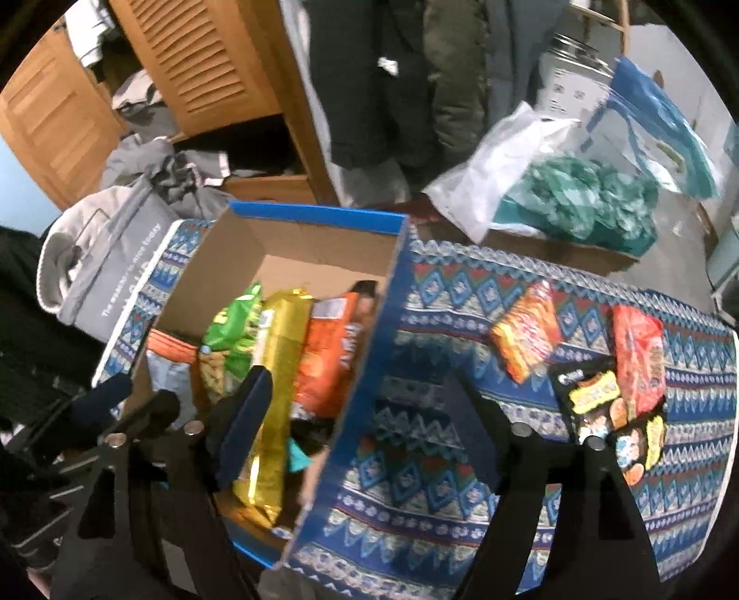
Determine whether the spot at (227, 346) is located at a distance greater than 0.3 m from the camera.
Answer: No.
please estimate depth for the spot at (183, 410)
Use m. Round it.
Answer: 0.22 m.
I'm trying to figure out if the spot at (511, 450) or the spot at (185, 346) is closer to the camera. Which?
Answer: The spot at (511, 450).
Quick check: how far is the spot at (511, 450) from the spot at (185, 346)? Use m. Round it.
Answer: 0.27 m.
Is the spot at (293, 133) more in the foreground than the spot at (462, 122)?
Answer: No.
